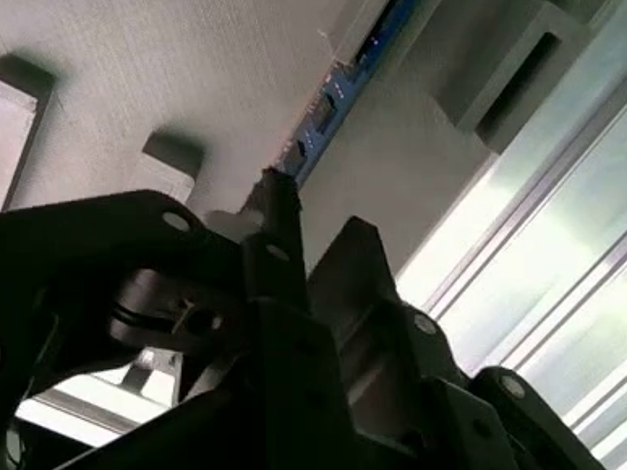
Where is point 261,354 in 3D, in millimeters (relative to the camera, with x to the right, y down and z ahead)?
(-7, 16, 88)

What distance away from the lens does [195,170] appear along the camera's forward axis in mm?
185

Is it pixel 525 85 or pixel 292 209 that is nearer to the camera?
pixel 292 209

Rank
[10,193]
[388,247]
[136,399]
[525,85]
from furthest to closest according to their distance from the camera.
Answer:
[136,399]
[388,247]
[10,193]
[525,85]

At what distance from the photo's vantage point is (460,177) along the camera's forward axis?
0.199 meters

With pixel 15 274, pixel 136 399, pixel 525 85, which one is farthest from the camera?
pixel 136 399

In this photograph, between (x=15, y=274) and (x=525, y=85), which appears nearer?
(x=15, y=274)

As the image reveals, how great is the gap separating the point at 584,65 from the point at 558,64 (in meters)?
0.036

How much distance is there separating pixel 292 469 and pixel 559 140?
0.159m

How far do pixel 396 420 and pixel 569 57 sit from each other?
10.1 cm

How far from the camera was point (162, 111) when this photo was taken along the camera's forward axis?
0.604 ft

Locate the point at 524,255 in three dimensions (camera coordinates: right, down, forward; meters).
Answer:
(0.070, 0.007, 0.219)

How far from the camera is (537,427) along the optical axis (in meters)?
0.114

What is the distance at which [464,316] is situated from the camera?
0.756 feet

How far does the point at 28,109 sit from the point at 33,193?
0.033 meters

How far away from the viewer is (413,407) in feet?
0.339

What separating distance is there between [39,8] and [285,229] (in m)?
0.097

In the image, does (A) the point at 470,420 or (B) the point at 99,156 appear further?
(B) the point at 99,156

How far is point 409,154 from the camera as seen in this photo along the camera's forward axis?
0.638 ft

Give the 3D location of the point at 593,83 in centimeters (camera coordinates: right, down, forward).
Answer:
(8.0, -4.3, 19.3)

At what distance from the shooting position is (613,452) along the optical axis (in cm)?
26.6

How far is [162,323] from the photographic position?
108 millimetres

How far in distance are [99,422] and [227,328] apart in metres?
0.169
